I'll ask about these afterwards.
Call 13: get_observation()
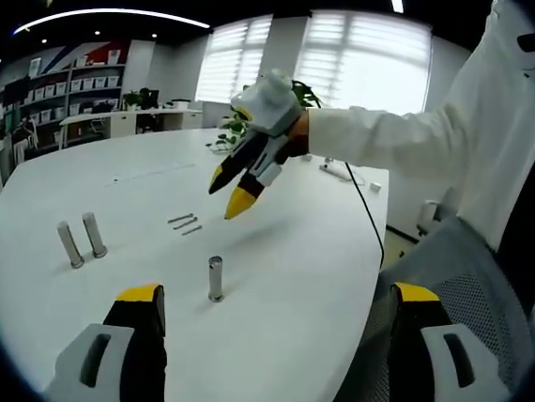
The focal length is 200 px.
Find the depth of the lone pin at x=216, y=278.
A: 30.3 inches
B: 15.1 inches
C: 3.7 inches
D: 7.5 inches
D: 7.5 inches

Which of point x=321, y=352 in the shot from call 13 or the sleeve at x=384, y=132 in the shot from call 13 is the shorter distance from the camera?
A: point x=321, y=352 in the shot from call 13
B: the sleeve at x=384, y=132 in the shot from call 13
A: point x=321, y=352 in the shot from call 13

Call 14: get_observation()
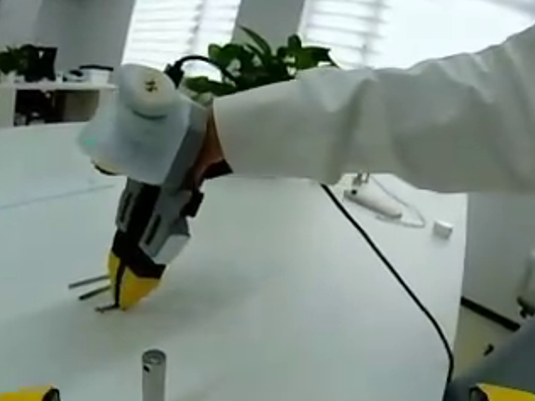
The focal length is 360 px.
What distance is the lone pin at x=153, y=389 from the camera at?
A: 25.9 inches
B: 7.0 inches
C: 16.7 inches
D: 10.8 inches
B: 7.0 inches

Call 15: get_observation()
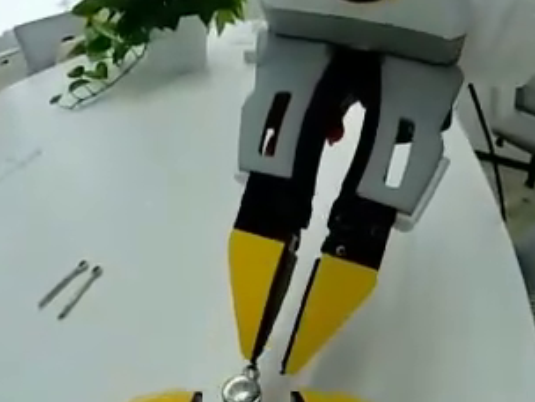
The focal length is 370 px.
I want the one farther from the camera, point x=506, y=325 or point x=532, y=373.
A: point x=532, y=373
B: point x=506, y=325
B: point x=506, y=325

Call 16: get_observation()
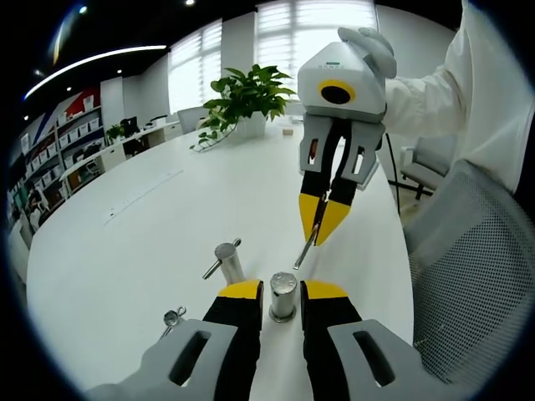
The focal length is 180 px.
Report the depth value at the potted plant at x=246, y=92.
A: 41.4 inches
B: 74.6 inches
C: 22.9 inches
C: 22.9 inches

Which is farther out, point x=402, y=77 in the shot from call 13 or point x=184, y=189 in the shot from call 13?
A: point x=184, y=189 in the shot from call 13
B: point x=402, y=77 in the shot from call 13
B: point x=402, y=77 in the shot from call 13

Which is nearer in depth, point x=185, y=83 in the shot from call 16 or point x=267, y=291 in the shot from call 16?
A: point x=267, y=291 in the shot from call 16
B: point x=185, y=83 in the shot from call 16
A: point x=267, y=291 in the shot from call 16

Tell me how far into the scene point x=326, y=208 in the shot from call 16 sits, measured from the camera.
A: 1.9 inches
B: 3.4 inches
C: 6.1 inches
C: 6.1 inches

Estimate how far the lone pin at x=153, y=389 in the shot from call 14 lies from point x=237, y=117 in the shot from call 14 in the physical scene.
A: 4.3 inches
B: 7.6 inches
B: 7.6 inches

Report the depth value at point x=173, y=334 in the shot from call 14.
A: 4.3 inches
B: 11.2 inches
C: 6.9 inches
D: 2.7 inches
B: 11.2 inches

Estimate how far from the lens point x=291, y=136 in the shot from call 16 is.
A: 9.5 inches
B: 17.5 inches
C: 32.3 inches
C: 32.3 inches

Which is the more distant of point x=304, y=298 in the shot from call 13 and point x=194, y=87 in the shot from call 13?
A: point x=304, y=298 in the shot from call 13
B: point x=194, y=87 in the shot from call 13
B: point x=194, y=87 in the shot from call 13

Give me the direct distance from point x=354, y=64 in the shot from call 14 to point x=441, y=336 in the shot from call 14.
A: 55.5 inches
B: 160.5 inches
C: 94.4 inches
C: 94.4 inches

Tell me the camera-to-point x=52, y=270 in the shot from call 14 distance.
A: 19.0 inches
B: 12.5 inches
B: 12.5 inches

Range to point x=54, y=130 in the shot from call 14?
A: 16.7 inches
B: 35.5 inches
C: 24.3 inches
B: 35.5 inches

